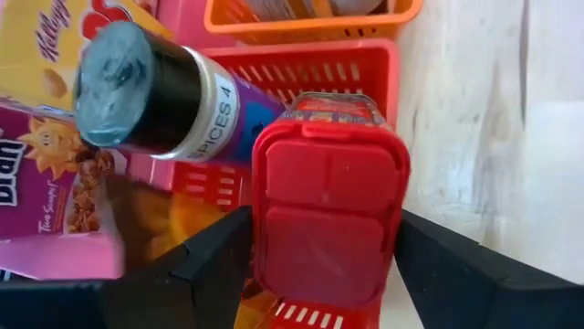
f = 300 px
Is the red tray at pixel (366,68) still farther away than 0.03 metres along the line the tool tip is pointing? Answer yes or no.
Yes.
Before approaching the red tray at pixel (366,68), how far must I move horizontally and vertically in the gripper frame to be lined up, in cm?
You'd move 2.5 centimetres right and 5.2 centimetres up.
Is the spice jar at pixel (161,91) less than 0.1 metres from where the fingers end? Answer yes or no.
Yes.
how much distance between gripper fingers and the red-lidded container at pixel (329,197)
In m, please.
approx 0.020 metres
